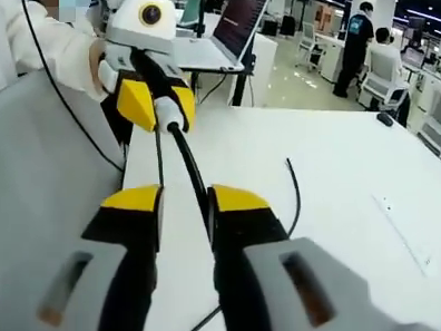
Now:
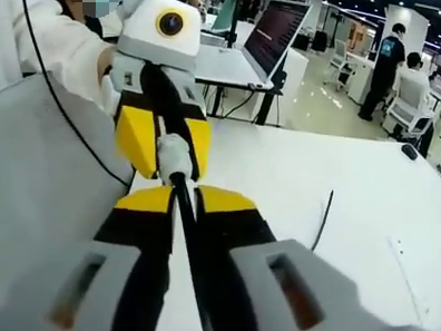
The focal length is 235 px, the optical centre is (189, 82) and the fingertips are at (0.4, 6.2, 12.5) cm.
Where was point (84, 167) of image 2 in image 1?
[81, 156]
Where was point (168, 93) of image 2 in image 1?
[155, 70]
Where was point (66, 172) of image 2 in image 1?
[67, 160]
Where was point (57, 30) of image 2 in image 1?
[46, 30]
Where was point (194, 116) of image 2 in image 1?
[179, 85]
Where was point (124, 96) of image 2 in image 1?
[121, 73]
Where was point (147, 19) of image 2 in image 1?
[131, 12]
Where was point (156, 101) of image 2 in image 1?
[146, 76]
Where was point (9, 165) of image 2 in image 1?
[18, 157]
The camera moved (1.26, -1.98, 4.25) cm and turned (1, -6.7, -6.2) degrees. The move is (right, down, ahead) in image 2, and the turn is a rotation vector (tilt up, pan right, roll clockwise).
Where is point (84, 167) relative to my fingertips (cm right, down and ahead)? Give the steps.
In image 1: (81, 156)
Lens distortion: significant, but it mostly cancels in the depth
Without the rotation = (81, 156) rotated by (-1, 6.7, 6.2) degrees = (105, 147)
Shift in x = 105 - 84 = 21 px
Pixels from centre = 105 - 189 = -84 px
Depth = (focal length * move right - pixels from centre * move ahead) / shift = (235 * 1.26 - (-84) * 4.25) / 21 = (296.1 - (-357)) / 21 = 653.1 / 21 = 31.1 cm
Right of the camera ≈ -15.8 cm
Down from the camera ≈ 12.8 cm
From the fingertips = (right, down, depth) - fingertips = (-15.8, 12.8, 31.1) - (0.4, 6.2, 12.5) = (-16.2, 6.6, 18.6) cm
If I closed now, would that point be between the fingertips? no
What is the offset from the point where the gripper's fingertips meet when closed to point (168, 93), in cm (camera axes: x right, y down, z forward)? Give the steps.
In image 1: (155, 70)
Lens distortion: small
Without the rotation = (155, 70) rotated by (-1, 6.7, 6.2) degrees = (184, 72)
Shift in y = 72 - 93 = -21 px
Pixels from centre = 72 - 82 = -10 px
Depth = (focal length * move down - pixels from centre * move ahead) / shift = (235 * (-1.98) - (-10) * 4.25) / (-21) = (-465.3 - (-42.5)) / (-21) = -422.8 / (-21) = 20.1 cm
Right of the camera = (x - centre x) * depth / focal length = (168 - 189) * 20.1 / 235 = -1.8 cm
Down from the camera = (y - centre y) * depth / focal length = (93 - 82) * 20.1 / 235 = 0.9 cm
From the fingertips = (right, down, depth) - fingertips = (-1.8, 0.9, 20.1) - (0.4, 6.2, 12.5) = (-2.2, -5.3, 7.6) cm
If I closed now, would that point be between the fingertips? no
